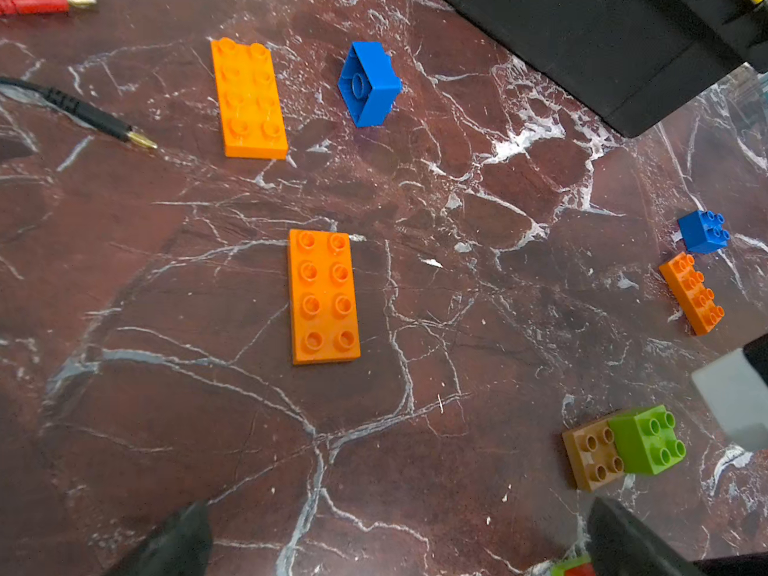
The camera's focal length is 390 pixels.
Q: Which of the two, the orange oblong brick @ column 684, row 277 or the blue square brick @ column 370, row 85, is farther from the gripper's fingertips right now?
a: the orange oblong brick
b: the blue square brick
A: a
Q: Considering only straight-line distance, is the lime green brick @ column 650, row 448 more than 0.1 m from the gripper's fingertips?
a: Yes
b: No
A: a
